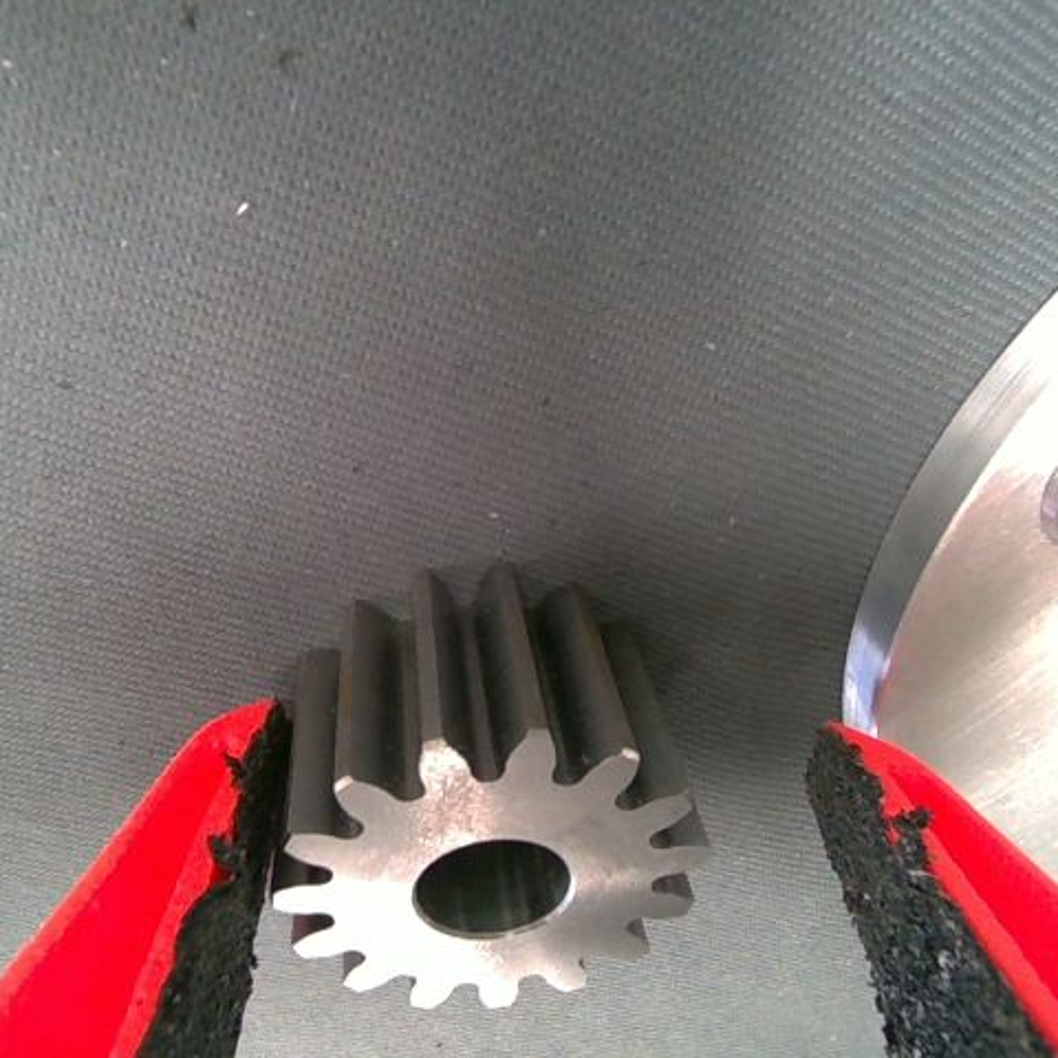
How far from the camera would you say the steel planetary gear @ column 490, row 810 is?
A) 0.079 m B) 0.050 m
A) 0.079 m
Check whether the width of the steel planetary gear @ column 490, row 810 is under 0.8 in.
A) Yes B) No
B) No
